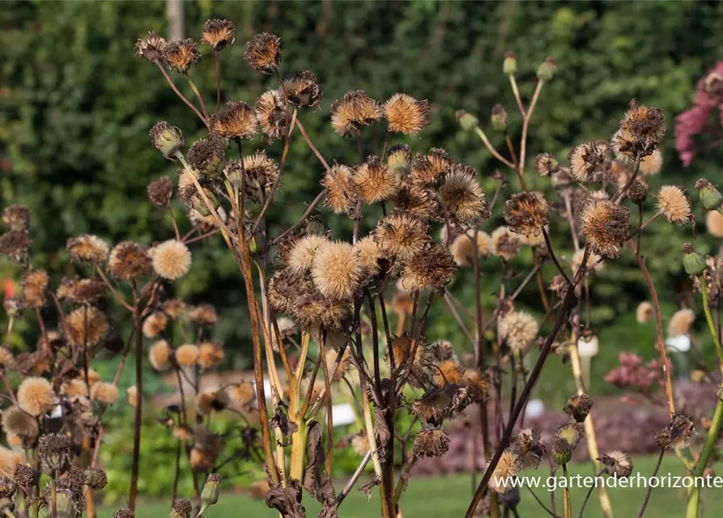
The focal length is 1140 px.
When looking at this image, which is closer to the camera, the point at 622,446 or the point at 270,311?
the point at 270,311

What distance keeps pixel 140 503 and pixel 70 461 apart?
5.45 meters

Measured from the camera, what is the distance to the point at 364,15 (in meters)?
10.9

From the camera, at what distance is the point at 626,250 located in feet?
35.8

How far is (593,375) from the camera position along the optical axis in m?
10.0

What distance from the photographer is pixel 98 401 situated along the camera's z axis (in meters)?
2.75

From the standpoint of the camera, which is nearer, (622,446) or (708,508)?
(708,508)

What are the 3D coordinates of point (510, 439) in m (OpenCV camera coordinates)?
(0.27, 0.32, 2.04)

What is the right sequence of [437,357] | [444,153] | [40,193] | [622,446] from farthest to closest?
1. [40,193]
2. [622,446]
3. [437,357]
4. [444,153]

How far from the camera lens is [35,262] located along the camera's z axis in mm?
9680

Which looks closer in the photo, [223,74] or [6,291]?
[6,291]

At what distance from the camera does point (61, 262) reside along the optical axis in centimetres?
996

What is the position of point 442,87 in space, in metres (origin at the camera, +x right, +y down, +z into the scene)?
(0.78, -1.65, 10.95)

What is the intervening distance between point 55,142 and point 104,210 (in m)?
0.72

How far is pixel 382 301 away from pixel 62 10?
31.0 ft

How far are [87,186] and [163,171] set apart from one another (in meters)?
0.68

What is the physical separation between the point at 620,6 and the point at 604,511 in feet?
33.2

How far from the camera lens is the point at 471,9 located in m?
11.5

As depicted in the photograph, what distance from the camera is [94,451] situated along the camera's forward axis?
2604 millimetres

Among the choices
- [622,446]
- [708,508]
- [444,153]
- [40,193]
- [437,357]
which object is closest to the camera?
[444,153]

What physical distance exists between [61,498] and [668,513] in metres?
3.83

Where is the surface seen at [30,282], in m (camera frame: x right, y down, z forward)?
(-0.84, 0.06, 2.87)

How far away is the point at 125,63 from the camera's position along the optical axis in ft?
33.1
